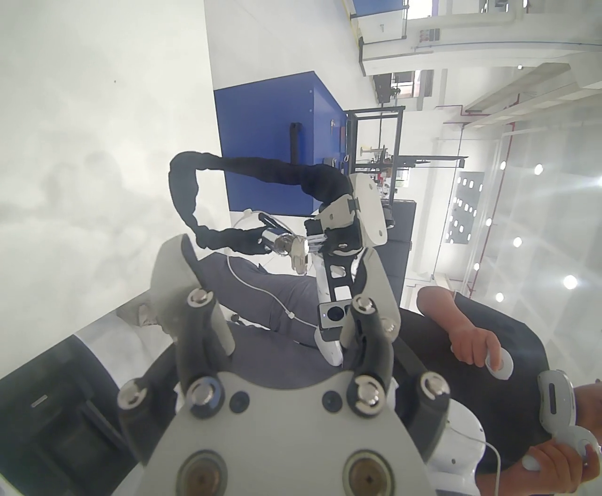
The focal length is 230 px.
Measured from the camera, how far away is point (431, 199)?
5.909m

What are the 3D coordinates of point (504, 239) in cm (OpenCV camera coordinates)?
(582.6, -24.0, 585.7)

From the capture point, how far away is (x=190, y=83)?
1.444 ft

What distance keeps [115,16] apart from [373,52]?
6.799m

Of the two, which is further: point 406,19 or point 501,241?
point 501,241

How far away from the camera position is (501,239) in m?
5.958

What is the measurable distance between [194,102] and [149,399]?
1.798ft

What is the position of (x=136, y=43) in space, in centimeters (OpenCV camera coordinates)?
(-25.0, -32.8, 33.0)

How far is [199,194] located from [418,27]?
685.9cm

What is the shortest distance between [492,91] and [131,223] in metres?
8.206

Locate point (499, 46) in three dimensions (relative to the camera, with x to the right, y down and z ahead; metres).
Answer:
(4.146, -4.047, 3.919)

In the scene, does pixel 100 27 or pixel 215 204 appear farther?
pixel 215 204

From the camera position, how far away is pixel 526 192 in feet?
17.100

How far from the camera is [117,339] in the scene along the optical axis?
65.0 centimetres

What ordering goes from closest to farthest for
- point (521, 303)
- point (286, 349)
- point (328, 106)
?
point (286, 349), point (328, 106), point (521, 303)

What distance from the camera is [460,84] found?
17.794 ft

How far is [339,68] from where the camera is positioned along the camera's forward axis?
383.8 cm

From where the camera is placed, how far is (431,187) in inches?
228.28

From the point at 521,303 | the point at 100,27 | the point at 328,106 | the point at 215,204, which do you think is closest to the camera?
the point at 100,27

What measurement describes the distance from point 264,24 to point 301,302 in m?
2.253

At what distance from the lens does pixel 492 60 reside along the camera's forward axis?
4250mm

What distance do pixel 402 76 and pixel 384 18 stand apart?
74.98 inches

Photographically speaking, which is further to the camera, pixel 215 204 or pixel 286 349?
pixel 286 349
